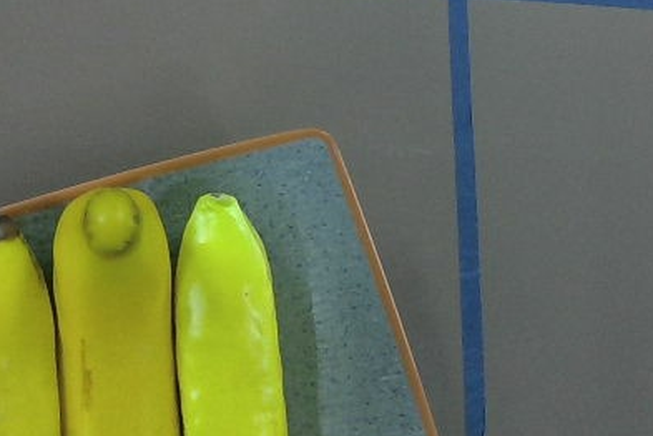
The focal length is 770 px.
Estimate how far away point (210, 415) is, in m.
0.251
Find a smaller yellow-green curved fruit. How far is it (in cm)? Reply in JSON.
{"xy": [230, 368], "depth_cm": 25.4}
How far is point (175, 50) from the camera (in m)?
0.334
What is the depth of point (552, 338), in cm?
36.2
